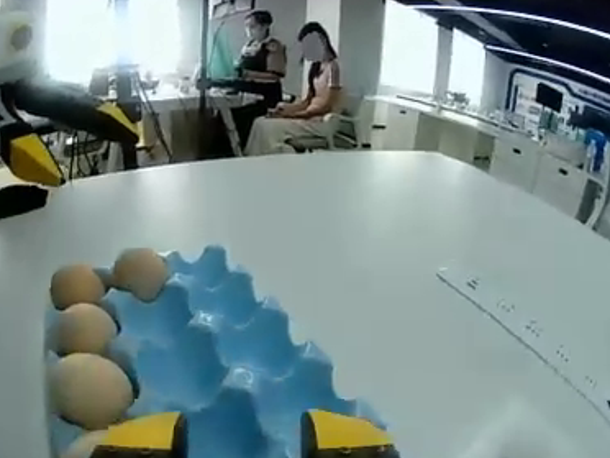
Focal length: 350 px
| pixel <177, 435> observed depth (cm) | 8.1 |
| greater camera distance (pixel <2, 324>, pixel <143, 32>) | pixel <143, 32> |
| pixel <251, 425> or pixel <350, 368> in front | pixel <251, 425> |
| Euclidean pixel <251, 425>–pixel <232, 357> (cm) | 4.7 |
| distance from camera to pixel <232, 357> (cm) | 17.8 |
